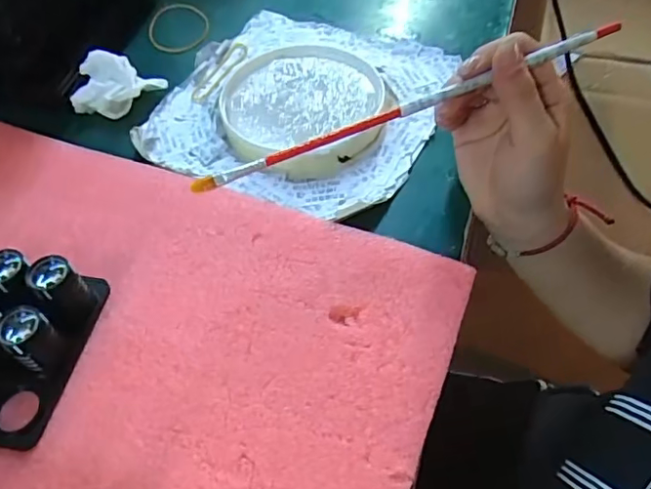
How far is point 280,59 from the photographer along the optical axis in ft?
1.421

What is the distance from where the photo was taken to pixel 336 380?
11.09 inches

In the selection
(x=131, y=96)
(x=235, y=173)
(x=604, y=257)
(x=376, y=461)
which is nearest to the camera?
(x=376, y=461)

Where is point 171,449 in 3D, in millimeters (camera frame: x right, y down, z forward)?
(-75, 100, 265)

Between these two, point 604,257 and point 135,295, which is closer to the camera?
point 135,295

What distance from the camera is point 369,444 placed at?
0.859 feet

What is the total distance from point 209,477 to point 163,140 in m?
0.244

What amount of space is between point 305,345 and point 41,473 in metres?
0.142

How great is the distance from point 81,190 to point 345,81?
202 millimetres

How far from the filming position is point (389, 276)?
1.037 feet

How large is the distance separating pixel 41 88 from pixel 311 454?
33.7cm

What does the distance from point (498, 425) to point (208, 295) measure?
30.0 centimetres

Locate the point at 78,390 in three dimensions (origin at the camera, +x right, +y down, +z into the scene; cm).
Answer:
(-13.0, 7.7, 28.6)

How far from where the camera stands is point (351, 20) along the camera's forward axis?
48.4 cm

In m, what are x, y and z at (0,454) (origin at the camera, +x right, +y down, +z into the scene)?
(-0.160, 0.103, 0.267)

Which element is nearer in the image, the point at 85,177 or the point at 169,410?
the point at 169,410

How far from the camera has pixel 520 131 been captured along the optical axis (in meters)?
0.299

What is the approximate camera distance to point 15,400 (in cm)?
27.9

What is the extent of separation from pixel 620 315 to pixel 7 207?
42.2 cm

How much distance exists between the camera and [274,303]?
0.311 metres

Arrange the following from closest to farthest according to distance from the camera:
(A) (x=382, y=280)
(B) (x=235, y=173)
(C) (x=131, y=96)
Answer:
(B) (x=235, y=173) < (A) (x=382, y=280) < (C) (x=131, y=96)

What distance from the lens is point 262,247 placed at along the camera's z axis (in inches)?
13.18
